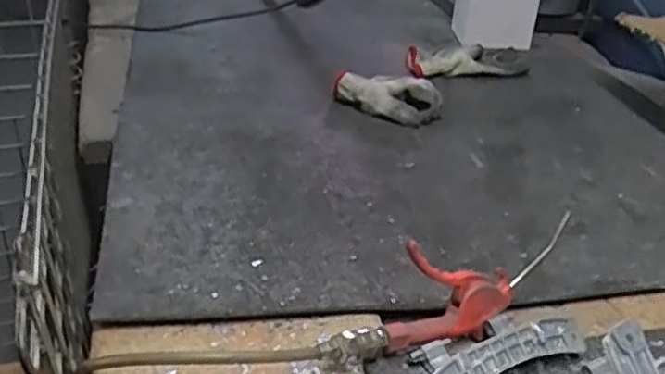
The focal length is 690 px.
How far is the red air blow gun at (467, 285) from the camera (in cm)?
56.0
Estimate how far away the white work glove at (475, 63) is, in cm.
117.1
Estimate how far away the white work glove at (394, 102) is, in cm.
100.2
